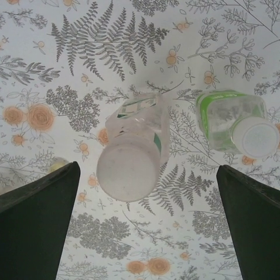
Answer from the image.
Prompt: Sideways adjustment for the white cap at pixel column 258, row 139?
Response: Right 8.4 cm

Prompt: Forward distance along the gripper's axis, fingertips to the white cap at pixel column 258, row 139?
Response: 3.2 cm

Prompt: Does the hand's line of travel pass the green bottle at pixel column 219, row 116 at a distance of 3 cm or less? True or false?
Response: False

